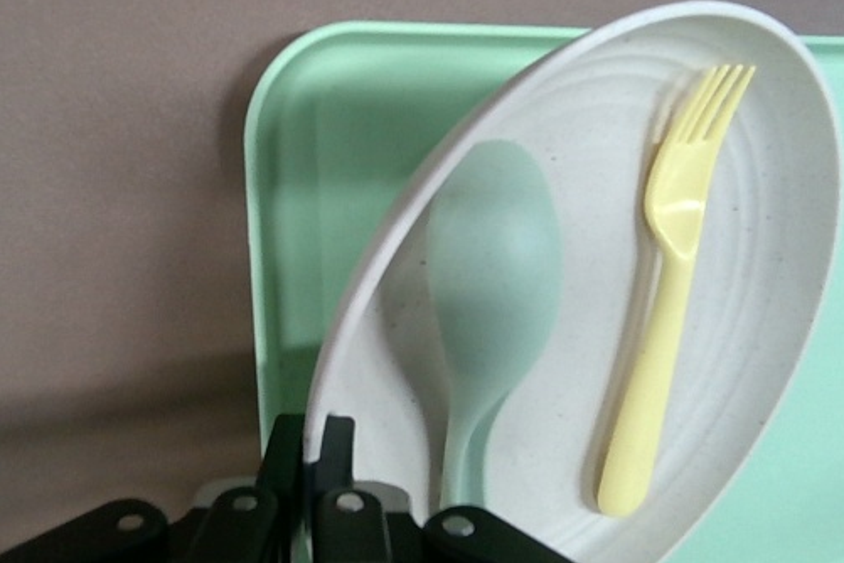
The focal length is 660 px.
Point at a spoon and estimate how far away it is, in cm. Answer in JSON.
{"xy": [492, 226], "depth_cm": 16.3}
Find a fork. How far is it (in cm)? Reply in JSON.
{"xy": [679, 179], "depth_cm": 18.1}
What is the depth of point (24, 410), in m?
0.183
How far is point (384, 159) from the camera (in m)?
0.205
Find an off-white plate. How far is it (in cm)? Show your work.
Location: (582, 108)
Endpoints: (485, 489), (744, 7)
Apparent size = sqrt((744 - 485)^2 + (489 - 7)^2) = 547 px
Actual size ≈ 14.5 cm
Distance from the camera = focal length * actual size / apparent size = 660 * 14.5 / 547 = 17.5 cm
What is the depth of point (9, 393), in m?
0.181
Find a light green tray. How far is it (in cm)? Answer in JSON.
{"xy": [354, 103], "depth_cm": 19.9}
